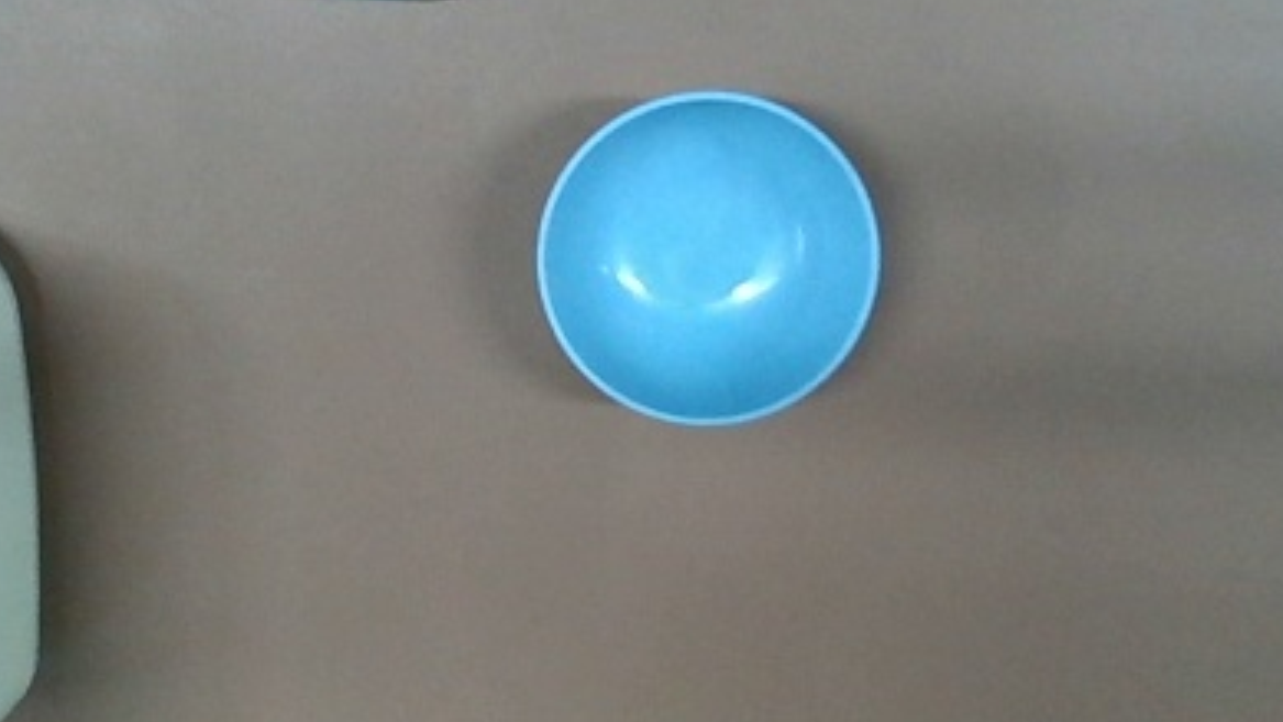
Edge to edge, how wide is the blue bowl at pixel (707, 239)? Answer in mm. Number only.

136

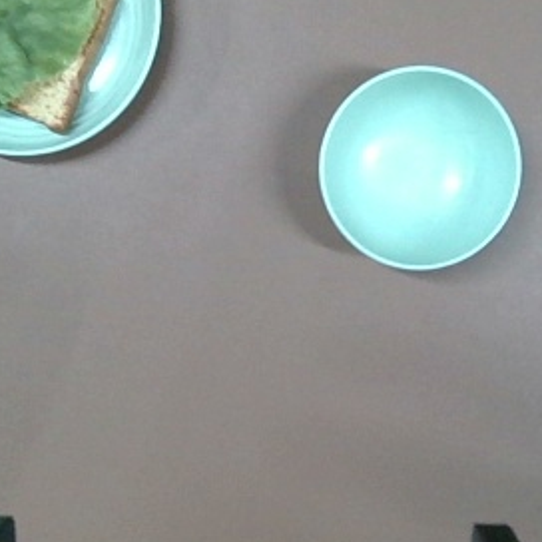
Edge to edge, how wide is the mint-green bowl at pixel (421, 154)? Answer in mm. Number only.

136

